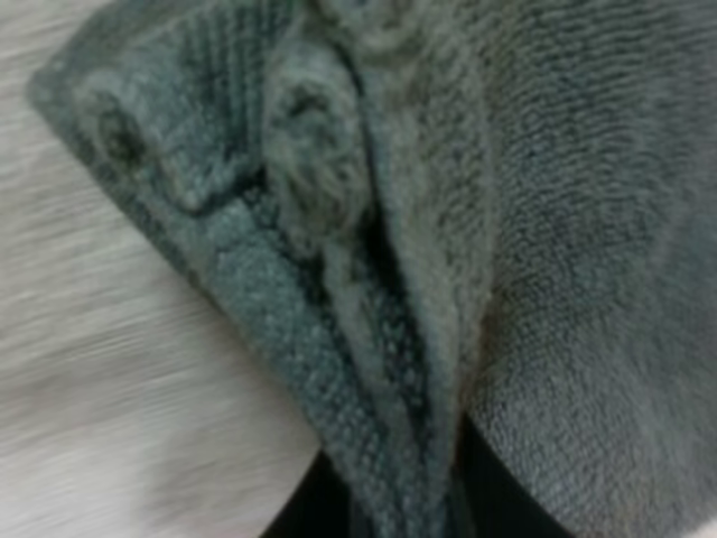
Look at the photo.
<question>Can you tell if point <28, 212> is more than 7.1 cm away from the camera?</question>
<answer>Yes.</answer>
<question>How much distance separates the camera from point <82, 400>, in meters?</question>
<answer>0.141 m.</answer>
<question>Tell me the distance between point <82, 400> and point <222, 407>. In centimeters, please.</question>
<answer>2.8 cm.</answer>
